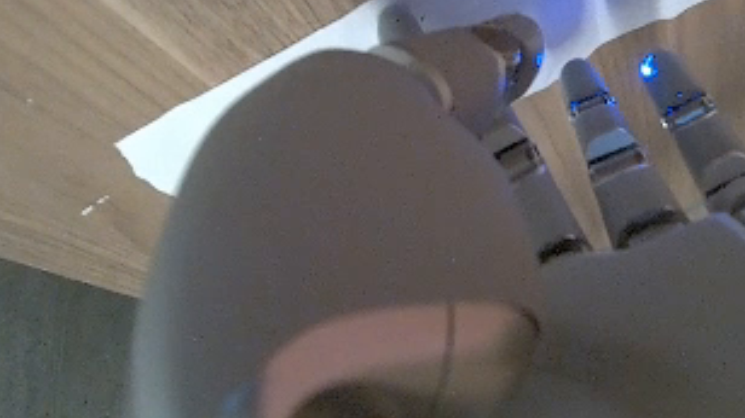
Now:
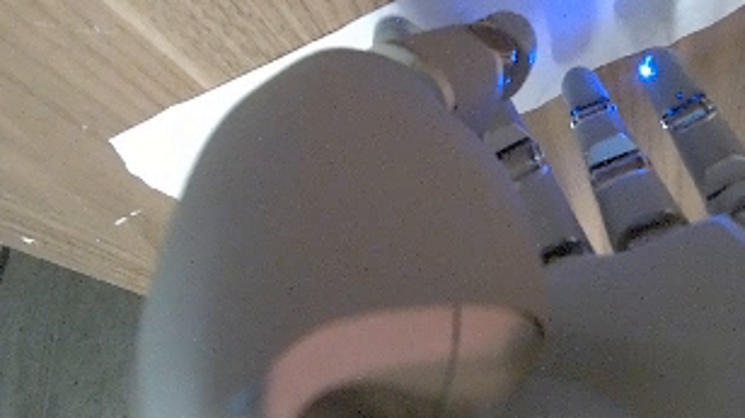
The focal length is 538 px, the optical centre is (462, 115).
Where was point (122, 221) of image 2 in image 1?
[88, 210]
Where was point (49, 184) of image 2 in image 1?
out of view
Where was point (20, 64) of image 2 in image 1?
out of view
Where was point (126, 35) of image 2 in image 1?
out of view
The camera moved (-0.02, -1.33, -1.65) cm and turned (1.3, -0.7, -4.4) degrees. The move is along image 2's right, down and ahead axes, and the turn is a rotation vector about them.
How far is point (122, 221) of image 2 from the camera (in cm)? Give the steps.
Match in image 1: (88, 210)
Lens distortion: small, but non-square pixels can throw off triangulation
Estimated depth ≈ 19.7 cm
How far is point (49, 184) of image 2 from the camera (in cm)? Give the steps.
Match in image 1: out of view, so can't triangulate
Estimated depth ≈ 17.5 cm
